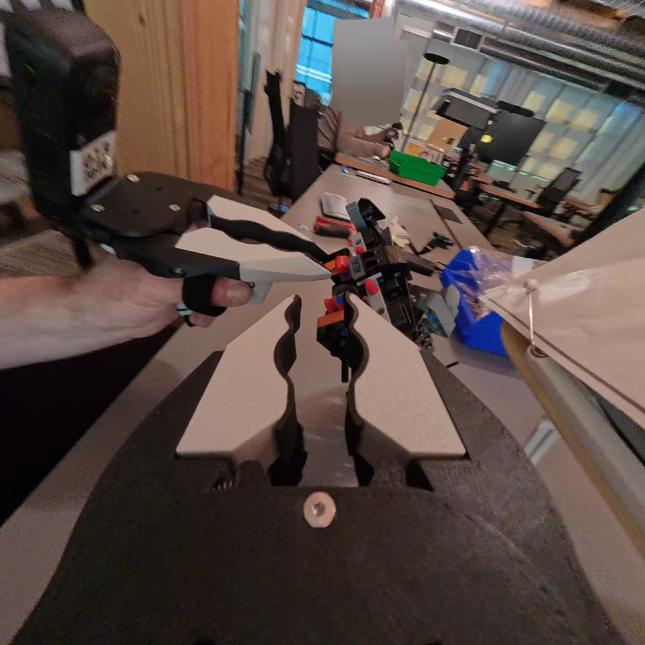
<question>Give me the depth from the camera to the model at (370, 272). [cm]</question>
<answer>16.0 centimetres</answer>
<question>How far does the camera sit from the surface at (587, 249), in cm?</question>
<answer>24.6 centimetres</answer>
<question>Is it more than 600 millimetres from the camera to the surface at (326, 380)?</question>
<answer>No</answer>
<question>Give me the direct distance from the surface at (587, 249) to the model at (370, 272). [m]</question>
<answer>0.232 metres</answer>
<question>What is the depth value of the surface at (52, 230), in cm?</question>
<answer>166.5 centimetres</answer>
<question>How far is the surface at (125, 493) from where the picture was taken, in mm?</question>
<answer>55 millimetres</answer>
